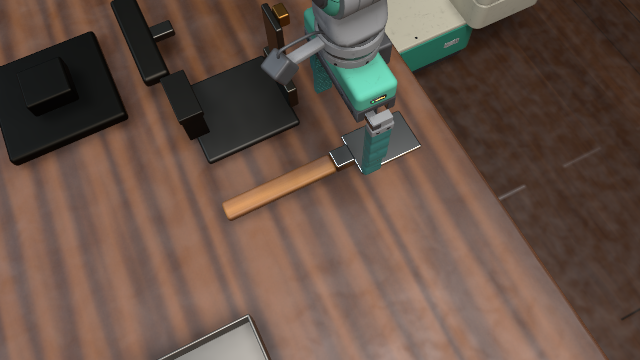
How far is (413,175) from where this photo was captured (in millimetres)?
765

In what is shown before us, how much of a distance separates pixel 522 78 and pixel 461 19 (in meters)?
0.332

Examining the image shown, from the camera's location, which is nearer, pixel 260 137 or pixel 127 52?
pixel 260 137

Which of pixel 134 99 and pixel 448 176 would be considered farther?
pixel 134 99

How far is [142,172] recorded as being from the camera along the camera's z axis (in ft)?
2.560

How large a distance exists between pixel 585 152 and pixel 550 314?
3.671 feet

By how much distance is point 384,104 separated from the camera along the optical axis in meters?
0.557

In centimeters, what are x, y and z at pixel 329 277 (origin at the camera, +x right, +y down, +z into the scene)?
(1.3, 13.1, 71.0)

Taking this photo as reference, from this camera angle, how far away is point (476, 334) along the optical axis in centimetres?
67.5

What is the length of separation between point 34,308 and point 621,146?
163.8 cm

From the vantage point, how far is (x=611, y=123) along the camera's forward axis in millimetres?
1673

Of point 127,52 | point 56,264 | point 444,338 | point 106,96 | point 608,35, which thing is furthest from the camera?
point 608,35

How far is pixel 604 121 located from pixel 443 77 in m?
0.522

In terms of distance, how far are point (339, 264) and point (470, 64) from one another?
4.159 feet

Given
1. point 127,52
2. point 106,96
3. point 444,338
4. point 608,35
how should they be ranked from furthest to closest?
point 608,35 → point 127,52 → point 106,96 → point 444,338

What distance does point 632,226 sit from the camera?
5.048 ft

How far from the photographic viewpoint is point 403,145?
2.552 feet

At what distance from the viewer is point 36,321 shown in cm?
69.9

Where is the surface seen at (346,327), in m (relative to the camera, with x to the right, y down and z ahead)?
(0.034, 0.191, 0.684)

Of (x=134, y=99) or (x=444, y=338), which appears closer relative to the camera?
(x=444, y=338)

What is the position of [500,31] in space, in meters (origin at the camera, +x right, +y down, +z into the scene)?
(0.624, -0.513, 1.827)

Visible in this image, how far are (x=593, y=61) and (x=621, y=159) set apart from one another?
36.3cm

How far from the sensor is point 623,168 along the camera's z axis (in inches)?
63.44
